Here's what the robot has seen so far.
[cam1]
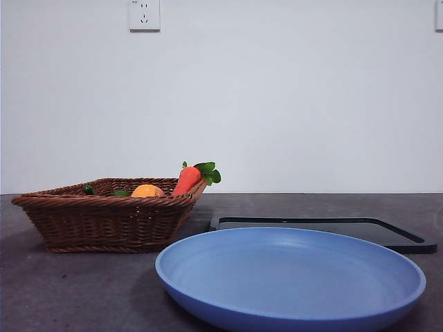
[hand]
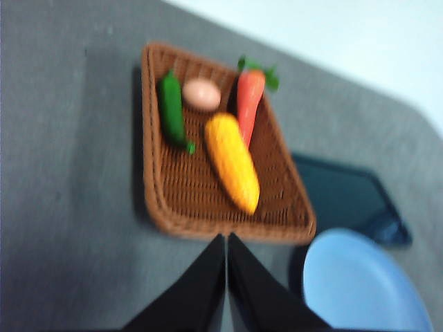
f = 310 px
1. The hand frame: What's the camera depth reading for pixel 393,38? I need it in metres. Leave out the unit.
0.877
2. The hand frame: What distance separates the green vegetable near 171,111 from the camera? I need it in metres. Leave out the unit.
0.403
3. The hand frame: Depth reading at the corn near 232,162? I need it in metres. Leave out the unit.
0.380
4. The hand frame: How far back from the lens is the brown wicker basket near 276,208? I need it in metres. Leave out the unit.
0.396
